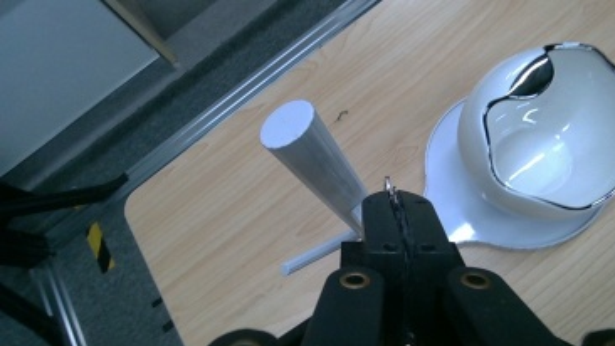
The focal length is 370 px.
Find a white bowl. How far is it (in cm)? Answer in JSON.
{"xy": [553, 125], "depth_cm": 33.5}
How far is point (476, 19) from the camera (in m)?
0.417
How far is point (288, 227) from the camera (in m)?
0.384
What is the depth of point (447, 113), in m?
0.377
